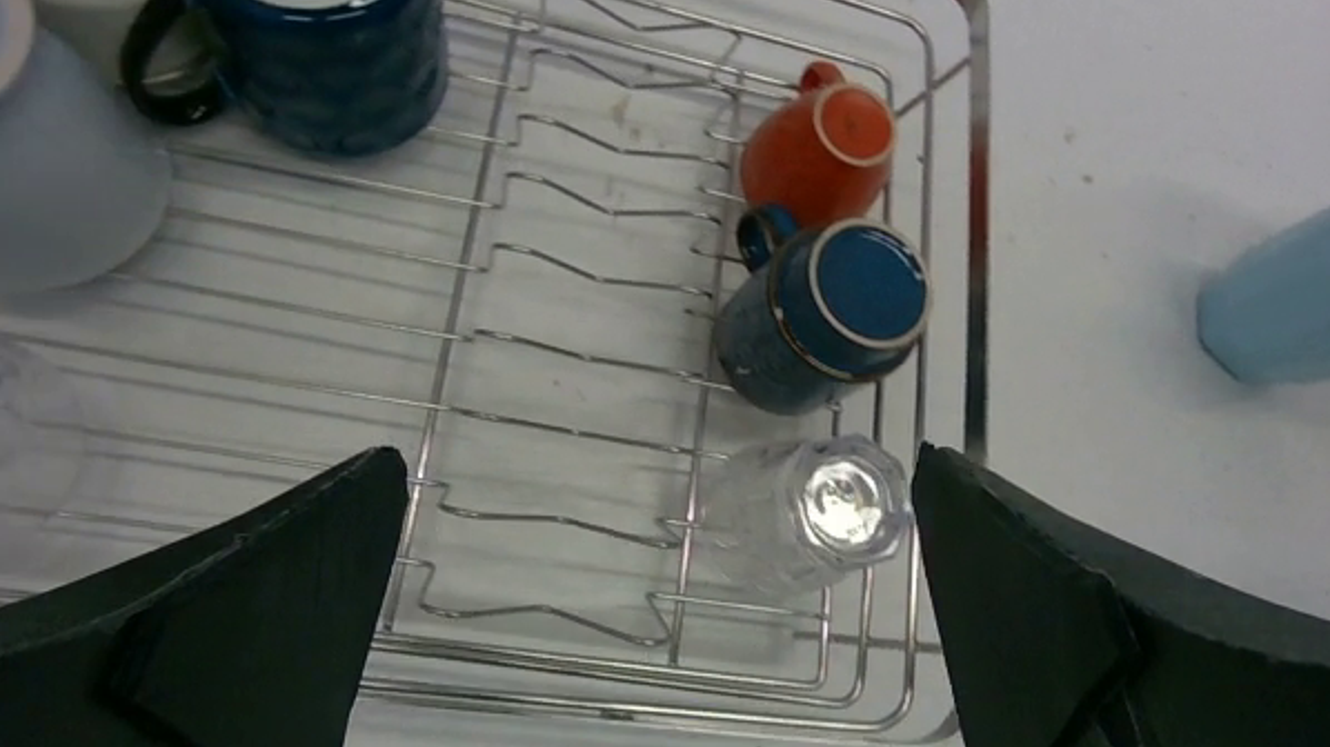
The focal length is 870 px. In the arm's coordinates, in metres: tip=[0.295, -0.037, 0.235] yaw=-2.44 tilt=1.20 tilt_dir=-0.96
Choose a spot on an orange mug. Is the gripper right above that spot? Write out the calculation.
Orange mug: at (815, 158)
Going straight down, the gripper lands at: (541, 611)
Offset right in the picture ~ 0.094 m
Offset up in the picture ~ 0.176 m
Picture right, in the arm's axes = (cos(yaw), sin(yaw)) = (cos(-2.44), sin(-2.44)) = (-0.764, -0.645)
Picture up, in the arm's axes = (-sin(yaw), cos(yaw)) = (0.645, -0.764)
Move = offset right * picture right + offset up * picture up = 0.094 * (-0.764, -0.645) + 0.176 * (0.645, -0.764) = (0.042, -0.195) m
Target = tip + move = (0.295, -0.037) + (0.042, -0.195) = (0.337, -0.232) m
Distance to move = sqrt(0.042**2 + (-0.195)**2) = 0.199 m
Lined up (within 0.02 m)? 0.199 >= 0.02, so no
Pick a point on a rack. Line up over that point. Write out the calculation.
Rack: at (490, 299)
Going straight down, the gripper lands at: (541, 611)
Offset right in the picture ~ -0.030 m
Offset up in the picture ~ 0.133 m
Picture right, in the arm's axes = (cos(yaw), sin(yaw)) = (cos(-2.44), sin(-2.44)) = (-0.764, -0.645)
Picture up, in the arm's axes = (-sin(yaw), cos(yaw)) = (0.645, -0.764)
Move = offset right * picture right + offset up * picture up = -0.030 * (-0.764, -0.645) + 0.133 * (0.645, -0.764) = (0.109, -0.082) m
Target = tip + move = (0.295, -0.037) + (0.109, -0.082) = (0.404, -0.119) m
Distance to move = sqrt(0.109**2 + (-0.082)**2) = 0.136 m
Lined up to begin with (within 0.02 m)? 0.136 >= 0.02, so no
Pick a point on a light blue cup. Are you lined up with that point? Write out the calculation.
Light blue cup: at (1299, 310)
Going straight down, the gripper lands at: (541, 611)
Offset right in the picture ~ 0.347 m
Offset up in the picture ~ 0.141 m
Picture right, in the arm's axes = (cos(yaw), sin(yaw)) = (cos(-2.44), sin(-2.44)) = (-0.764, -0.645)
Picture up, in the arm's axes = (-sin(yaw), cos(yaw)) = (0.645, -0.764)
Move = offset right * picture right + offset up * picture up = 0.347 * (-0.764, -0.645) + 0.141 * (0.645, -0.764) = (-0.174, -0.332) m
Target = tip + move = (0.295, -0.037) + (-0.174, -0.332) = (0.121, -0.369) m
Distance to move = sqrt((-0.174)**2 + (-0.332)**2) = 0.375 m
Lined up (within 0.02 m)? 0.375 >= 0.02, so no
